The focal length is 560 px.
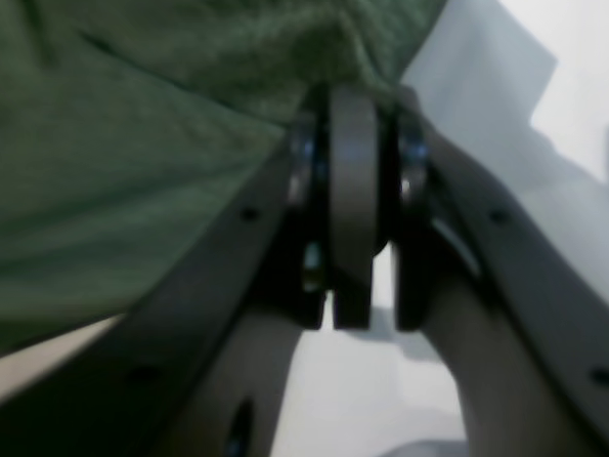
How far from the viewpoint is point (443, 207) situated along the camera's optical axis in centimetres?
8.4

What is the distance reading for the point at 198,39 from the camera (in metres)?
0.191

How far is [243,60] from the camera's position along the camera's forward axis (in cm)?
18.7

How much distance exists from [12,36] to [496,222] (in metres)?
0.200

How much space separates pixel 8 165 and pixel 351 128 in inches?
7.05

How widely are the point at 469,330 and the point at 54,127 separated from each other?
0.187 metres

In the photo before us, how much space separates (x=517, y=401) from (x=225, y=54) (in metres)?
0.155

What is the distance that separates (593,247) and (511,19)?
8.0cm

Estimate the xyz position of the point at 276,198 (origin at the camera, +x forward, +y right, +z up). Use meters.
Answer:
(0.087, -0.004, 0.005)

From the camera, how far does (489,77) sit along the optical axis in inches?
6.79

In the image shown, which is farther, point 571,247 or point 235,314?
point 571,247

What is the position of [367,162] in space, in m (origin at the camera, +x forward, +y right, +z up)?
(0.088, 0.010, 0.011)

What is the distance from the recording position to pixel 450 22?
6.75 inches

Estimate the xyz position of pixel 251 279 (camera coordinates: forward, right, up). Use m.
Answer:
(0.073, -0.006, -0.006)

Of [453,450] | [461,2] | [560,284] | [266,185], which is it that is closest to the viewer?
[560,284]

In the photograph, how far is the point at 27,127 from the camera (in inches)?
8.65

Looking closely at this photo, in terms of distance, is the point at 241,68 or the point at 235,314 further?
the point at 241,68

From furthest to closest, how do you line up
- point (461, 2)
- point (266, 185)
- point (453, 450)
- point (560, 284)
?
point (453, 450) > point (461, 2) > point (266, 185) > point (560, 284)

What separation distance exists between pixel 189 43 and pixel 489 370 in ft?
0.519

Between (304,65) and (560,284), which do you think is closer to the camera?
(560,284)

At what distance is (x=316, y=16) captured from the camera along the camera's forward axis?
0.174 metres

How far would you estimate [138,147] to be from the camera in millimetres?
208

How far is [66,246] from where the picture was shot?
225 millimetres
